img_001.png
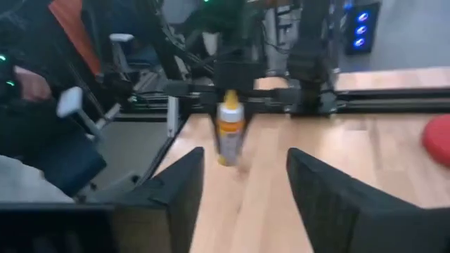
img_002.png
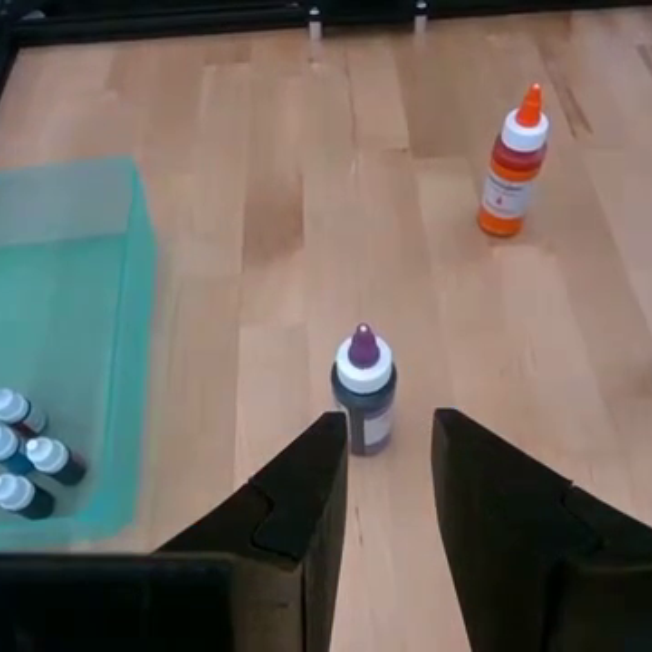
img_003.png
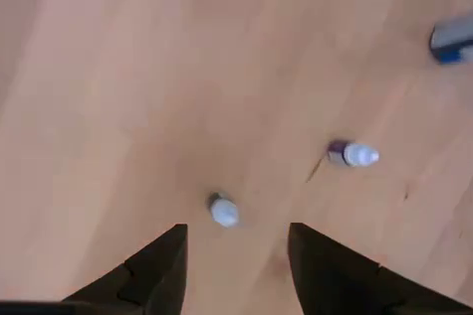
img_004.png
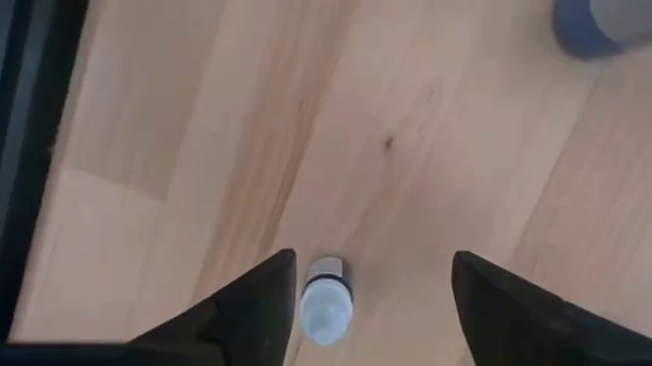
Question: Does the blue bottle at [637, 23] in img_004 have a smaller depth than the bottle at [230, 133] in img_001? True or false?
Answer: true

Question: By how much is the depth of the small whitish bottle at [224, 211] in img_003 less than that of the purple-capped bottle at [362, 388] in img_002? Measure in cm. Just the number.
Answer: 4.9

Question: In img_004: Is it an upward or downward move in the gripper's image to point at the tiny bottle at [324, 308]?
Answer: down

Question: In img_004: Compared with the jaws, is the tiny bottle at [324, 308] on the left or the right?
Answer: left

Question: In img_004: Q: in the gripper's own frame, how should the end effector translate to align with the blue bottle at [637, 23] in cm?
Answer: 7.7 to the right and 6.8 up

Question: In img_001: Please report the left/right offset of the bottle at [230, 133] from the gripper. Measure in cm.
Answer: 0.2 to the left

